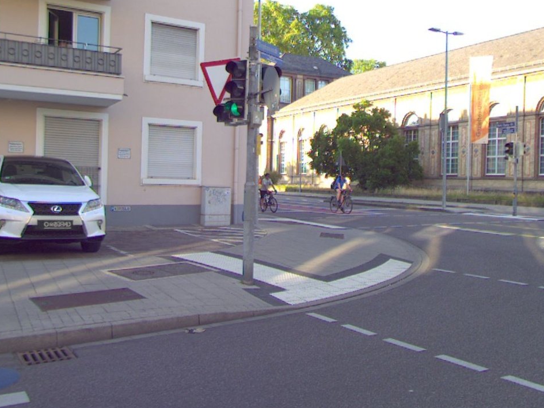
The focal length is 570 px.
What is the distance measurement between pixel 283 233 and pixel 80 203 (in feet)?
17.5

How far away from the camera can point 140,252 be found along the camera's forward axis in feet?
32.5

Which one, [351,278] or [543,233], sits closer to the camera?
[351,278]

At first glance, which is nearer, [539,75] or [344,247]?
[344,247]

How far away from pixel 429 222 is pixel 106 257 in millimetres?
12733

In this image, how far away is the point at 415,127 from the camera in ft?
176

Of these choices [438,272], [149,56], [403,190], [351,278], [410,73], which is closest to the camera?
[351,278]

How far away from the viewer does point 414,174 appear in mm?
50946

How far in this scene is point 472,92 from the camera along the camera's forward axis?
4130 centimetres

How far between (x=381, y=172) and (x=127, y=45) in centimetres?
3806

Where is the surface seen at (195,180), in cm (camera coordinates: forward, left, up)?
(1585, 216, 65)

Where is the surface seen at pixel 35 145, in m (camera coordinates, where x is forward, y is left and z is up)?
(13.57, 5.74, 1.38)

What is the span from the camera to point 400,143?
49.7 m

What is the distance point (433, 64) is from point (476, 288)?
51.8m

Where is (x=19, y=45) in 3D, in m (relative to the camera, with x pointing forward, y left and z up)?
(12.17, 5.56, 3.36)

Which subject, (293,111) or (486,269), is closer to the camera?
(486,269)

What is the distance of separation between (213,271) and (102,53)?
6.94m

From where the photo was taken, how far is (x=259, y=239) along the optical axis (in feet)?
40.6

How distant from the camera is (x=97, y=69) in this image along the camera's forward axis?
42.7 feet

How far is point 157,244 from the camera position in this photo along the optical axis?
1105 centimetres

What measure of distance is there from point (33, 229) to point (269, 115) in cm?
7066

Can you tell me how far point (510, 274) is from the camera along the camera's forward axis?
9560 millimetres

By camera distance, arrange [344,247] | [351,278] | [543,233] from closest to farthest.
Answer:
1. [351,278]
2. [344,247]
3. [543,233]
